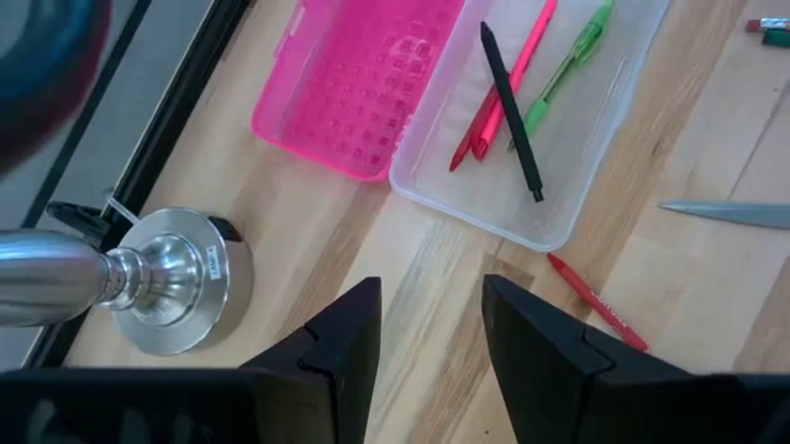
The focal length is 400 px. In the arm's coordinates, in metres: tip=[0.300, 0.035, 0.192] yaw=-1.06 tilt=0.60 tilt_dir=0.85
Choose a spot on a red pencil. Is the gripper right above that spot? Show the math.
Red pencil: at (599, 302)
Going straight down, the gripper lands at: (471, 305)
Offset right in the picture ≈ 0.088 m
Offset up in the picture ≈ 0.001 m
Picture right, in the arm's axes = (cos(yaw), sin(yaw)) = (cos(-1.06), sin(-1.06)) = (0.489, -0.872)
Picture up, in the arm's axes = (-sin(yaw), cos(yaw)) = (0.872, 0.489)
Move = offset right × picture right + offset up × picture up = 0.088 × (0.489, -0.872) + 0.001 × (0.872, 0.489) = (0.044, -0.076) m
New position = tip + move = (0.300, 0.035) + (0.044, -0.076) = (0.344, -0.041) m
Length of the move = √(0.044² + (-0.076)²) = 0.088 m
Lined up (within 0.02 m)? 0.088 ≥ 0.02, so no
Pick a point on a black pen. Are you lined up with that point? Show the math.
Black pen: at (509, 112)
Going straight down, the gripper lands at: (471, 305)
Offset right in the picture ≈ 0.035 m
Offset up in the picture ≈ 0.141 m
Picture right, in the arm's axes = (cos(yaw), sin(yaw)) = (cos(-1.06), sin(-1.06)) = (0.489, -0.872)
Picture up, in the arm's axes = (-sin(yaw), cos(yaw)) = (0.872, 0.489)
Move = offset right × picture right + offset up × picture up = 0.035 × (0.489, -0.872) + 0.141 × (0.872, 0.489) = (0.140, 0.038) m
New position = tip + move = (0.300, 0.035) + (0.140, 0.038) = (0.440, 0.073) m
Length of the move = √(0.140² + 0.038²) = 0.145 m
Lined up (within 0.02 m)? 0.145 ≥ 0.02, so no
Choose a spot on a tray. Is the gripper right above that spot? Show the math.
Tray: at (562, 148)
Going straight down, the gripper lands at: (471, 305)
Offset right in the picture ≈ 0.072 m
Offset up in the picture ≈ 0.114 m
Picture right, in the arm's axes = (cos(yaw), sin(yaw)) = (cos(-1.06), sin(-1.06)) = (0.489, -0.872)
Picture up, in the arm's axes = (-sin(yaw), cos(yaw)) = (0.872, 0.489)
Move = offset right × picture right + offset up × picture up = 0.072 × (0.489, -0.872) + 0.114 × (0.872, 0.489) = (0.135, -0.007) m
New position = tip + move = (0.300, 0.035) + (0.135, -0.007) = (0.435, 0.028) m
Length of the move = √(0.135² + (-0.007)²) = 0.135 m
Lined up (within 0.02 m)? 0.135 ≥ 0.02, so no
